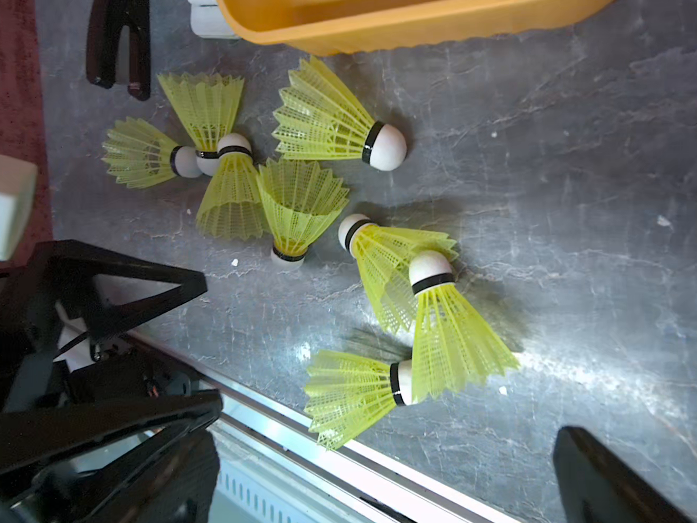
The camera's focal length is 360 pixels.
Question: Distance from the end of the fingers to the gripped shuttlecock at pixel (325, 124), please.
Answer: around 178 mm

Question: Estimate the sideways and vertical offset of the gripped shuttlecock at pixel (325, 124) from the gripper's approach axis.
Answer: left: 38 mm, up: 54 mm

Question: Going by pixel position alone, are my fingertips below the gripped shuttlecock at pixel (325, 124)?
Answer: yes

